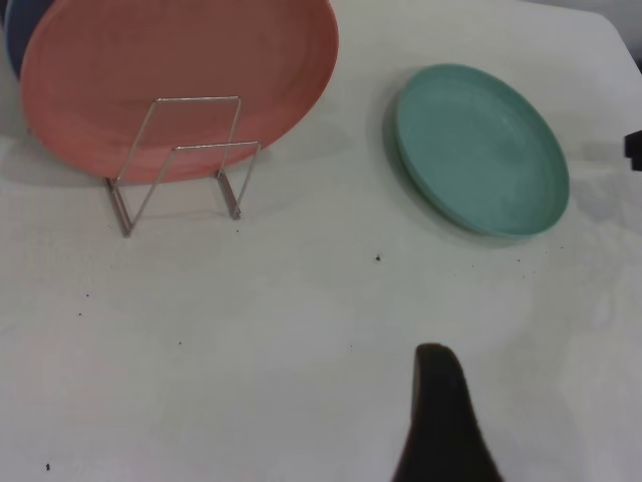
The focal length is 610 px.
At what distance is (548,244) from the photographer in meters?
0.607

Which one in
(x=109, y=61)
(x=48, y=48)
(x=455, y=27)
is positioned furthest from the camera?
(x=455, y=27)

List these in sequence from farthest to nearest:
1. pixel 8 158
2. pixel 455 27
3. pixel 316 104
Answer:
pixel 455 27
pixel 316 104
pixel 8 158

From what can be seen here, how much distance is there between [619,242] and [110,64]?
528mm

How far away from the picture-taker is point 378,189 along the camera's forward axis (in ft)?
1.798

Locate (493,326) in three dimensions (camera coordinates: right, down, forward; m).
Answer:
(0.143, 0.068, 0.534)

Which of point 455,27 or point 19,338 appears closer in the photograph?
point 19,338

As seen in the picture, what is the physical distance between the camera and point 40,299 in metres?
0.393

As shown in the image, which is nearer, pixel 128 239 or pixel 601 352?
pixel 128 239

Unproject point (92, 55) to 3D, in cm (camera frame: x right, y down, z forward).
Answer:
(-13.8, -11.3, 36.3)

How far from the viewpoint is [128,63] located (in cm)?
38.2

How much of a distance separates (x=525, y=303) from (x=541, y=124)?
20.8cm

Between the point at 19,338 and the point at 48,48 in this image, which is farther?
the point at 19,338

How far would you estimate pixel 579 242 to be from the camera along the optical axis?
2.055ft

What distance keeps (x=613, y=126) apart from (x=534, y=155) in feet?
0.540

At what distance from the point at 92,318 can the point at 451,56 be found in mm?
466

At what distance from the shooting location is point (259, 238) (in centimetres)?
47.6

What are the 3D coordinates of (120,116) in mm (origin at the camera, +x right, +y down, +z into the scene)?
(-139, -88, 415)

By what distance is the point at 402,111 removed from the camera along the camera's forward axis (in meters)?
0.587

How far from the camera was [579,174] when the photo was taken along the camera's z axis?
0.674 m

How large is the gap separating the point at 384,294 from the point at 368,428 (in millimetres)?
109

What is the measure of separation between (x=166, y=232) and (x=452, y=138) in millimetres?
307

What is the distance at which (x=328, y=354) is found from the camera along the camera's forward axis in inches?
18.02
